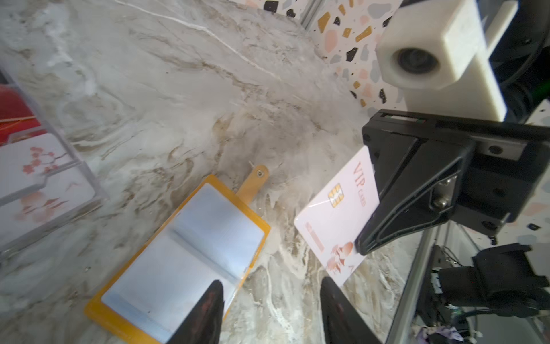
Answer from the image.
1. Depth reading at the holder at (x=179, y=258)? (in cm) Answer in a sentence.
The depth is 18.8 centimeters.
2. Which one is deeper in the image, the point at (x=180, y=250) or the point at (x=460, y=166)? Answer in a sentence.
The point at (x=180, y=250), it's more distant.
3. I'd like the distance from the camera to the card at (x=336, y=214). (in cm) Tell me briefly.
Estimated at 10.6 centimeters.
4. Please compute the straight-line distance between the card at (x=336, y=214) and the point at (x=411, y=291). (in cm) Tell me briefly.
Looks like 37.1 centimeters.
5. distance from camera to the point at (x=197, y=275)? (in cm) Tell me briefly.
About 18.9 centimeters from the camera.
6. How far does the point at (x=411, y=291) lie from the point of view of this shot? (in cm) Answer in a sentence.
I'd estimate 35.1 centimeters.
7. I'd like to know the distance between the holder at (x=179, y=258) and the point at (x=460, y=166). (in cm) Tell me briefly.
About 23.0 centimeters, straight-line.
